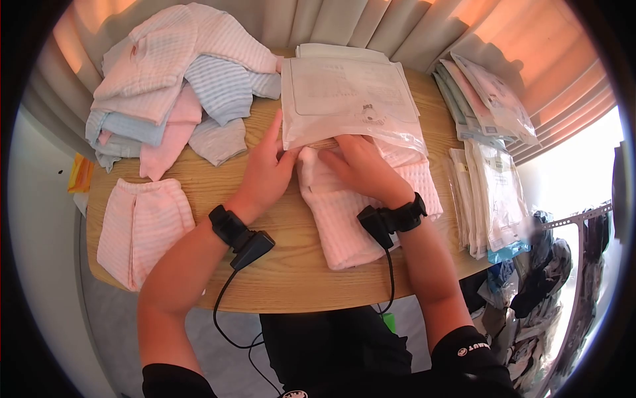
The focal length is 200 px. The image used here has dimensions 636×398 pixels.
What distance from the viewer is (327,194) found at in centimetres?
31.0

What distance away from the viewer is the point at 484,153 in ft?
1.297

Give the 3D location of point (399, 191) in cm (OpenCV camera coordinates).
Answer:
(10.9, -0.1, 26.7)

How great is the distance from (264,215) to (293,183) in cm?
7.1

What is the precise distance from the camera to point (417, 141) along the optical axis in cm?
34.8

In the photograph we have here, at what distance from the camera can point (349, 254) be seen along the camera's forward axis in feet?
0.986

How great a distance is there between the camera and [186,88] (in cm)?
27.8

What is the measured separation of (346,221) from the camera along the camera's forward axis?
1.030ft

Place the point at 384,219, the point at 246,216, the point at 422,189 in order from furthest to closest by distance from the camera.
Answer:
1. the point at 422,189
2. the point at 384,219
3. the point at 246,216

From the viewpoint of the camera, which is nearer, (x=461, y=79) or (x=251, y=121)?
(x=251, y=121)

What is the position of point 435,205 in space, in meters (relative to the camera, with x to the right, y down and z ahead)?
(0.220, 0.025, 0.347)

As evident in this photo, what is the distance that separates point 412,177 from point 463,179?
0.166 m

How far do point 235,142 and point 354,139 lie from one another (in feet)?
0.668

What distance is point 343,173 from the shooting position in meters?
0.288

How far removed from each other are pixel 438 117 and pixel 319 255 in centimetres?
46.5

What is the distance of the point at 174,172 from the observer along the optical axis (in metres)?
0.297

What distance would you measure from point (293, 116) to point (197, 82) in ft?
0.616

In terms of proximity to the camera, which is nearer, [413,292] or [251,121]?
[413,292]

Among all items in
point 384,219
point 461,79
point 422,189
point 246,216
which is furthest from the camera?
point 461,79

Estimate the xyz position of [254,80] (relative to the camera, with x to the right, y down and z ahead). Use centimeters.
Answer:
(-12.9, -21.7, 33.8)

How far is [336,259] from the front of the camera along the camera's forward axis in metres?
0.293

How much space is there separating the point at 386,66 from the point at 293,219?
1.305 feet
